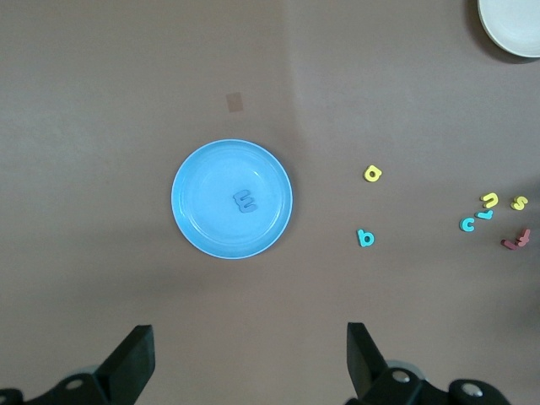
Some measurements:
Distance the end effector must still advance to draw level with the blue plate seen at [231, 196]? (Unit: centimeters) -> 39.5 cm along the approach axis.
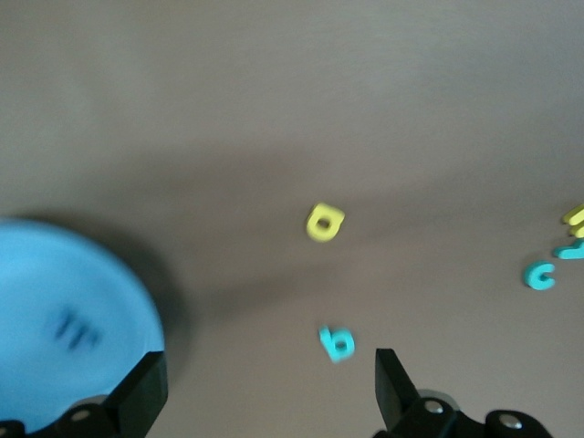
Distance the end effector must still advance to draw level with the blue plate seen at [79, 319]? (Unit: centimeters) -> 11.6 cm along the approach axis.
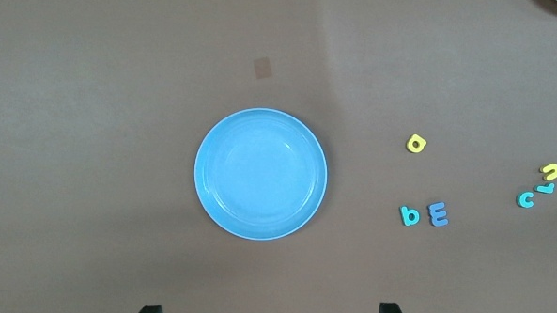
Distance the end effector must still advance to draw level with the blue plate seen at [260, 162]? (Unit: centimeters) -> 40.0 cm along the approach axis.
